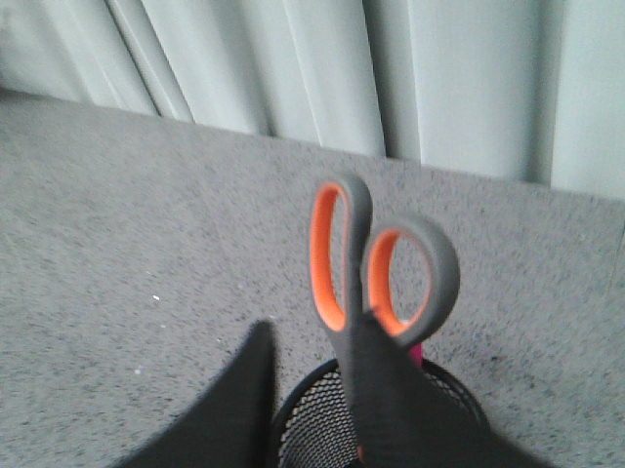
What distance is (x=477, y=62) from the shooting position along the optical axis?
0.374 meters

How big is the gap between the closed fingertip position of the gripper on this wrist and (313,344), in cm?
22.5

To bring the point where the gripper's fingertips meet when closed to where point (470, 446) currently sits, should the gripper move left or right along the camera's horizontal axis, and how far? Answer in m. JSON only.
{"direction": "right", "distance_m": 0.023}

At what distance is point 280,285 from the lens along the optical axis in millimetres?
384

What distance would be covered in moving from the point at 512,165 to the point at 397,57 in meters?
0.141

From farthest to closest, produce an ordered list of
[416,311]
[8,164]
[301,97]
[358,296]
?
1. [8,164]
2. [301,97]
3. [416,311]
4. [358,296]

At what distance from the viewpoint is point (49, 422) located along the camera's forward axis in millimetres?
329

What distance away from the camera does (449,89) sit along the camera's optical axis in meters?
0.397

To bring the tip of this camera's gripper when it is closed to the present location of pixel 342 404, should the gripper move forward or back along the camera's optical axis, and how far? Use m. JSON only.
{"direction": "forward", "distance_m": 0.103}

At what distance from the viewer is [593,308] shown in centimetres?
31.3

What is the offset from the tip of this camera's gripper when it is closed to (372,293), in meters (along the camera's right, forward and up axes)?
(0.020, 0.059, 0.006)

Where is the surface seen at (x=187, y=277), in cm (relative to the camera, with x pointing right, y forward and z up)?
(-11.0, 41.1, -4.6)

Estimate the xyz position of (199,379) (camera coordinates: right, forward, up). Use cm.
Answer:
(-2.3, 9.3, -3.0)

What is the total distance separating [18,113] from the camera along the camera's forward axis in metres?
0.765

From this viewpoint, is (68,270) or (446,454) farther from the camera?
(68,270)

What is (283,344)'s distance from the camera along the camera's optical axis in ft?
1.118

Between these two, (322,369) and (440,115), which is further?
(440,115)

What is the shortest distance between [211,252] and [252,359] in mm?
343

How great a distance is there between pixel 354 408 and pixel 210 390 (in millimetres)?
31

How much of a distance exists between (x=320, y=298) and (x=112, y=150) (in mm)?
500

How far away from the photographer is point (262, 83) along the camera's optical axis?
1.792 feet

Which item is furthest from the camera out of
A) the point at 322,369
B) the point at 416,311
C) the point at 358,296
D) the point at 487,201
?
the point at 487,201

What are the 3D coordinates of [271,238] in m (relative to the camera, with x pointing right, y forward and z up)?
(-0.040, 0.429, -0.013)

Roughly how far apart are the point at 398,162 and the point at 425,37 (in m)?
0.129

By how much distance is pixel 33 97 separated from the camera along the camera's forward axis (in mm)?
807

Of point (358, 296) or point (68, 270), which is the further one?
point (68, 270)

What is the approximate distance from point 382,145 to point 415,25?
142mm
